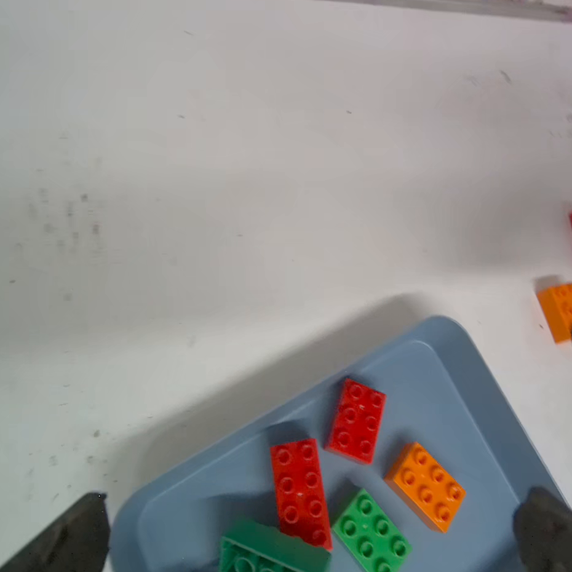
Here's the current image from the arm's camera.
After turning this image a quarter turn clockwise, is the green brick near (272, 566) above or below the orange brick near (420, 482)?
above

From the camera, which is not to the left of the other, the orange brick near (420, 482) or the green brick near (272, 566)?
the orange brick

